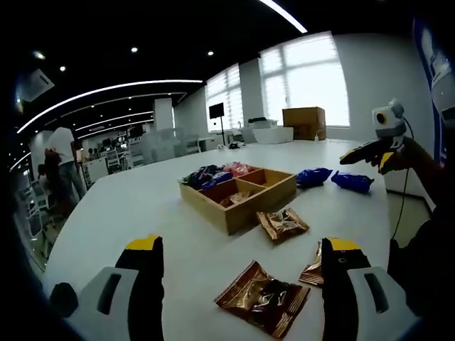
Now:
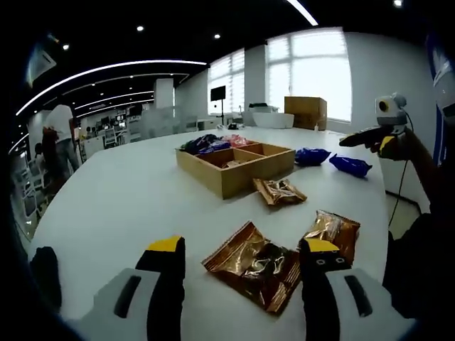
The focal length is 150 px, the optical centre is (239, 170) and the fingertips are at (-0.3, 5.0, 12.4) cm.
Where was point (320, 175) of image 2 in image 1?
[322, 197]
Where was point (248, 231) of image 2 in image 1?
[253, 270]
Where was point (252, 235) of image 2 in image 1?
[257, 274]
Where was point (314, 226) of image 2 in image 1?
[315, 259]
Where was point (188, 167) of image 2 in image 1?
[192, 201]
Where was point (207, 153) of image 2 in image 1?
[210, 186]
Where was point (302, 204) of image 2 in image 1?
[305, 233]
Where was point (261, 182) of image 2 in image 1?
[265, 215]
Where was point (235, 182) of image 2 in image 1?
[239, 218]
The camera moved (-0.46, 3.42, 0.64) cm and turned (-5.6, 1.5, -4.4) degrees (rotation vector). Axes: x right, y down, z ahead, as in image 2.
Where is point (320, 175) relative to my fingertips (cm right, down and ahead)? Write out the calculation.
Same point in image 1: (322, 197)
Lens distortion: too large to triangulate
Depth: about 30.3 cm
Right of the camera: about 18.4 cm
Down from the camera: about 1.2 cm
From the fingertips = (right, down, depth) - fingertips = (18.4, 1.2, 30.3) - (-0.3, 5.0, 12.4) = (18.7, -3.8, 17.9) cm
Between the fingers? no
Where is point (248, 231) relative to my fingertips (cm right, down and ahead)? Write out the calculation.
Same point in image 1: (253, 270)
Lens distortion: too large to triangulate
Depth: about 13.4 cm
Right of the camera: about 0.9 cm
Down from the camera: about 5.8 cm
From the fingertips = (right, down, depth) - fingertips = (0.9, 5.8, 13.4) - (-0.3, 5.0, 12.4) = (1.2, 0.8, 1.0) cm
Between the fingers? maybe
